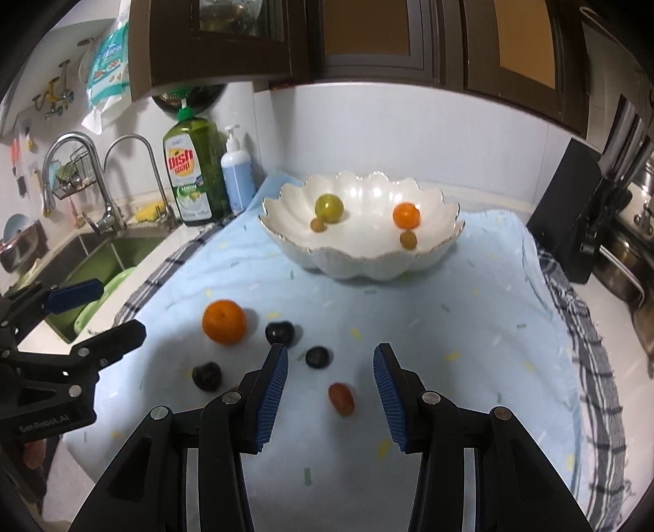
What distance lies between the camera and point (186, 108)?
13.15 inches

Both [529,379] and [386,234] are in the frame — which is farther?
[386,234]

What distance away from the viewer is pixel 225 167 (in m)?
0.412

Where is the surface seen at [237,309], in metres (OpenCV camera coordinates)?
(-0.093, 0.028, 0.237)

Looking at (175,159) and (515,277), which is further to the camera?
(175,159)

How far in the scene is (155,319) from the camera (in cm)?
25.9

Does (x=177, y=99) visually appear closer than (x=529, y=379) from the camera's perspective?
No

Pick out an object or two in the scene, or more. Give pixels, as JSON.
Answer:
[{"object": "steel sink", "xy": [94, 249]}, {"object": "black knife block", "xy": [572, 216]}]

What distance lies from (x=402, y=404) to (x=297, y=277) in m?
0.255

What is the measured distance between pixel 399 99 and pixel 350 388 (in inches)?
17.45

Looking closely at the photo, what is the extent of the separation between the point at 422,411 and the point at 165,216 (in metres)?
0.604

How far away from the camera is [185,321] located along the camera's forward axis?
10.18 inches

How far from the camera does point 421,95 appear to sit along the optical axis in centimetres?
32.8

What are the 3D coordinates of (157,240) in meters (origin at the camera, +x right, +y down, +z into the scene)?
(-0.415, -0.098, 0.496)

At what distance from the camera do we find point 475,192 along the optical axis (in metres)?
0.419

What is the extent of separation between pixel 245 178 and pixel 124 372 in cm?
38.8

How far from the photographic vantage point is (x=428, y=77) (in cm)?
38.9

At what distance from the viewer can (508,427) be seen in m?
0.052
